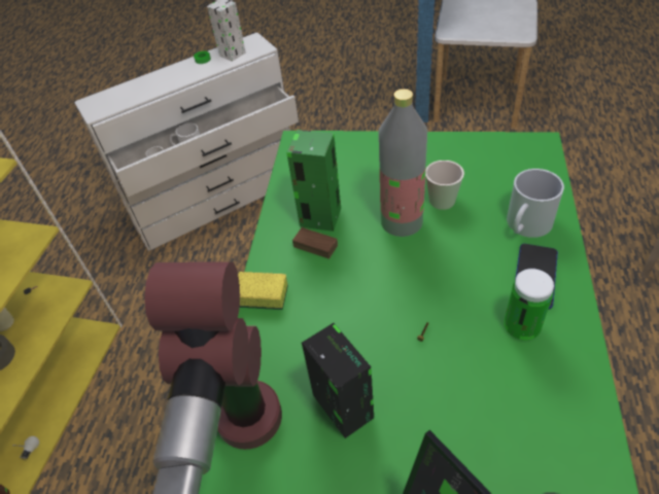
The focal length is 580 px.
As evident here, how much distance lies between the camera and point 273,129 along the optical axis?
232.0 centimetres

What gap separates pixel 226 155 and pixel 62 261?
34.15 inches

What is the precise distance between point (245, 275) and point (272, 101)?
4.884 feet

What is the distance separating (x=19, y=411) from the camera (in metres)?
2.048

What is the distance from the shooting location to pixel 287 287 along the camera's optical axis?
1132 millimetres

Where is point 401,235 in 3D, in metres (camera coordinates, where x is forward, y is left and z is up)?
(1.192, -0.146, 0.024)

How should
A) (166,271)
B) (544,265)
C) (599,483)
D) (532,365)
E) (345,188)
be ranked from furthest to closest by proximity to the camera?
(345,188), (544,265), (532,365), (599,483), (166,271)

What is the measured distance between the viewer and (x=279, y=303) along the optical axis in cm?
108.0

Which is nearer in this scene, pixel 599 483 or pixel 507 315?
pixel 599 483

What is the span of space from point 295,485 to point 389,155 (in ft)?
1.878

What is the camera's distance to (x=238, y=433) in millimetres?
905

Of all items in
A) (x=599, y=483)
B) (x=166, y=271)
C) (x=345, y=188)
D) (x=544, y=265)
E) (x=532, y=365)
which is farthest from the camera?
(x=345, y=188)

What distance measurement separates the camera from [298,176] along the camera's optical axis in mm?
1125

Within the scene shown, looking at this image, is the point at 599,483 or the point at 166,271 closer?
the point at 166,271

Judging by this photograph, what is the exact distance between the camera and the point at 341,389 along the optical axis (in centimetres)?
80.6

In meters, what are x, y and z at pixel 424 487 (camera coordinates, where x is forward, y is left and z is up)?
(0.727, -0.119, -0.300)

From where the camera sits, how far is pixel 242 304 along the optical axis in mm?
1099

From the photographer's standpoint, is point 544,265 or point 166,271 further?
point 544,265

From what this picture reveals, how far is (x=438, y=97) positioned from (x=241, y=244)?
1.203 m

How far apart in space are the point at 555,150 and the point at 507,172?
13.6 cm

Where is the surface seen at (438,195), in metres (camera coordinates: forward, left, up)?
(1.200, -0.223, 0.107)

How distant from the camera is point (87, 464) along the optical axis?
6.260 feet

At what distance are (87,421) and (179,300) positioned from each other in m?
1.607
